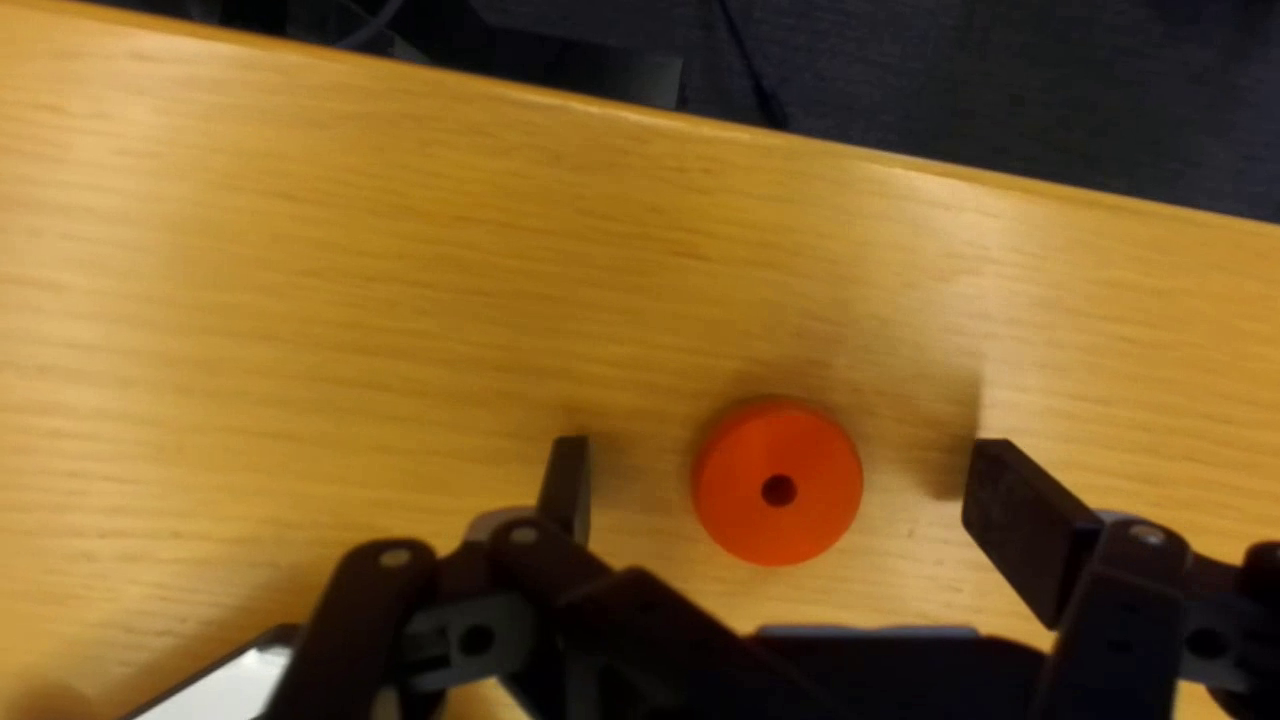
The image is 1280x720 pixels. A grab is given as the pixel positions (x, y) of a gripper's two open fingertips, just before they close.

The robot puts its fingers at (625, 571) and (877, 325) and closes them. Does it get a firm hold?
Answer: Yes

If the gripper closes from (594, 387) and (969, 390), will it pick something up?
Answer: No

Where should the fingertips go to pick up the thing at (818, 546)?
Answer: [[656, 534], [891, 415]]

